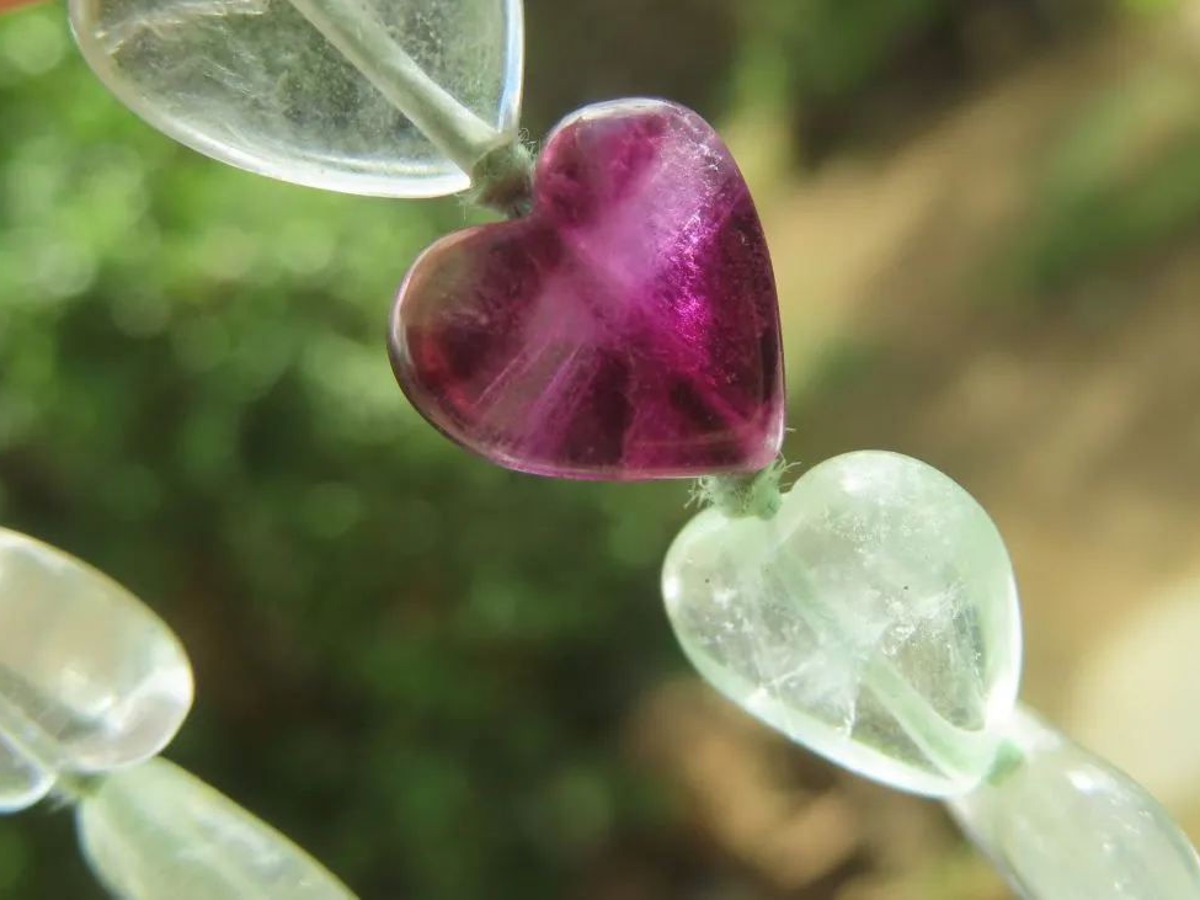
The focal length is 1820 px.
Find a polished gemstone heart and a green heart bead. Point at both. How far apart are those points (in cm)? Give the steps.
Polished gemstone heart: pixel (606, 310), depth: about 4.9 cm
Green heart bead: pixel (859, 619), depth: about 5.3 cm
Gap across the image: about 1.1 cm
Depth gap = 5.3 - 4.9 = 0.4 cm
Distance = sqrt(gap across the image^2 + depth gap^2) = sqrt(1.1^2 + 0.4^2) = 1.2 cm
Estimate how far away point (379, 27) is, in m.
0.049
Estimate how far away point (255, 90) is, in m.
0.050
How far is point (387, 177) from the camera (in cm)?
5.0
